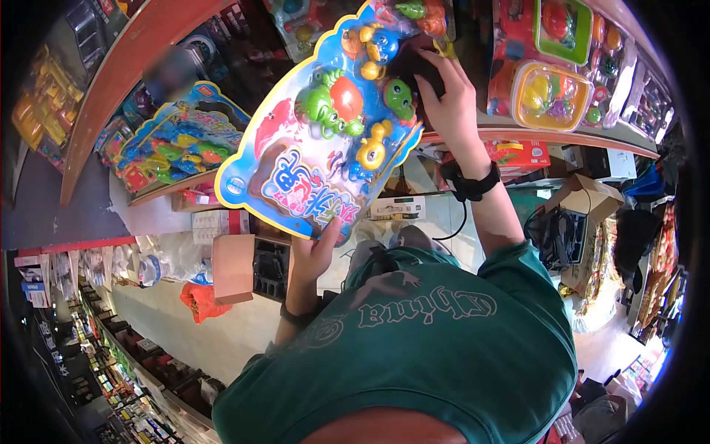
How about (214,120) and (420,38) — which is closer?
(420,38)

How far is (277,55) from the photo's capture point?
459mm

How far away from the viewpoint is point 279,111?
0.655 feet

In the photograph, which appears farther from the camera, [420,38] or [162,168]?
[162,168]

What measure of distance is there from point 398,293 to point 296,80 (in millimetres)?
298

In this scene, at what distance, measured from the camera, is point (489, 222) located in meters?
0.297

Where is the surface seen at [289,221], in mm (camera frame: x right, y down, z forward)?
(-69, 9, 271)

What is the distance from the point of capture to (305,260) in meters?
0.314

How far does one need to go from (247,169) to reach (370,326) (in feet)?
0.703

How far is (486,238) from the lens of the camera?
32.2 centimetres

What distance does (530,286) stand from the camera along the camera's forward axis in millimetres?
213

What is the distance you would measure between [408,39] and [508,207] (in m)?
0.282

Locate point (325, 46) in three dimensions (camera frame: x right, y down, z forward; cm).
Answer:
(-2.2, -18.3, 19.9)

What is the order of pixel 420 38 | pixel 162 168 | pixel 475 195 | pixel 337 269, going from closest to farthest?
1. pixel 420 38
2. pixel 475 195
3. pixel 162 168
4. pixel 337 269

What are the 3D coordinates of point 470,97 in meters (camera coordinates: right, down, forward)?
(0.161, -0.150, 0.233)

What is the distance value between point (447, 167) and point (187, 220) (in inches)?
54.40

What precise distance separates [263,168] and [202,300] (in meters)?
1.835

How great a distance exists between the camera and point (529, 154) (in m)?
0.557

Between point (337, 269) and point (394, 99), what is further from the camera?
point (337, 269)

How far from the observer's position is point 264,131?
197 mm

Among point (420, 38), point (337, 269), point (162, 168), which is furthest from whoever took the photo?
point (337, 269)

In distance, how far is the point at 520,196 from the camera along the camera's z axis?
3.803 feet

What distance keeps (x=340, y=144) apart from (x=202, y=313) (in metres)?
1.955
